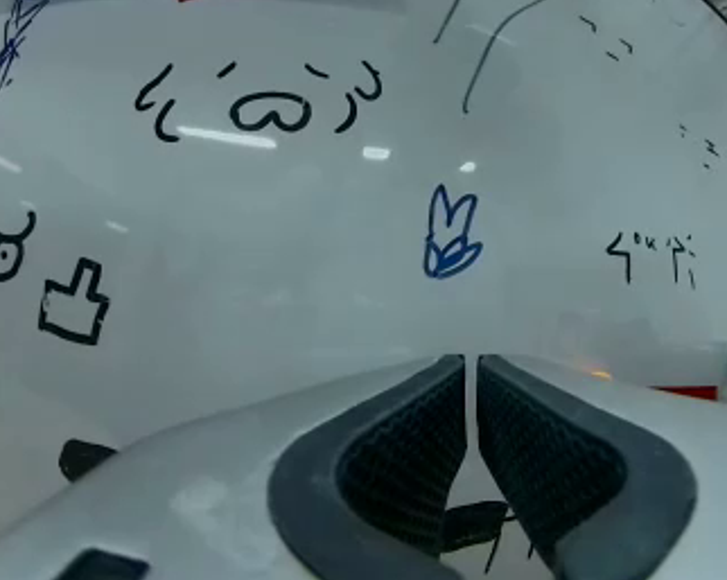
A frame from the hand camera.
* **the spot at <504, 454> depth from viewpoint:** 4.0 inches
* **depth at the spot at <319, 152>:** 4.8 inches
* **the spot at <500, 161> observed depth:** 5.3 inches
